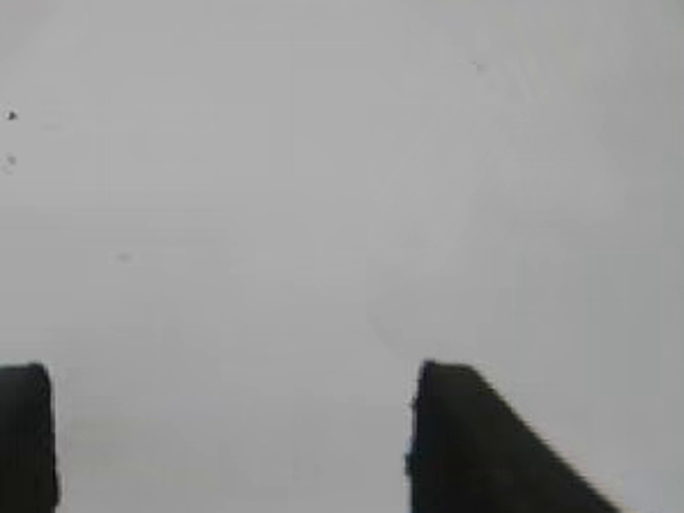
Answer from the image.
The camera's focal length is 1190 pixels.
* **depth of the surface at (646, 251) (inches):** 15.7
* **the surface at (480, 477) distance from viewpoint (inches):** 3.9
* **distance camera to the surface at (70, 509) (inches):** 13.6
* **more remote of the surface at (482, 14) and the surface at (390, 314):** surface at (482, 14)
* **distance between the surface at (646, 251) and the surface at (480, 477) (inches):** 12.3
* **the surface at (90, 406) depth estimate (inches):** 14.2
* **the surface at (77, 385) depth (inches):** 14.4
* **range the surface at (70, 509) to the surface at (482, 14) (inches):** 9.3
